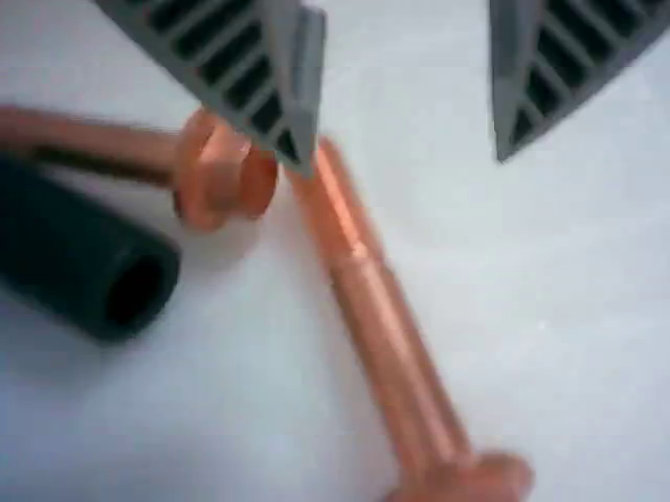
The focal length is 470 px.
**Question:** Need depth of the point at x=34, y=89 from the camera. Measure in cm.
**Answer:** 17.6 centimetres.

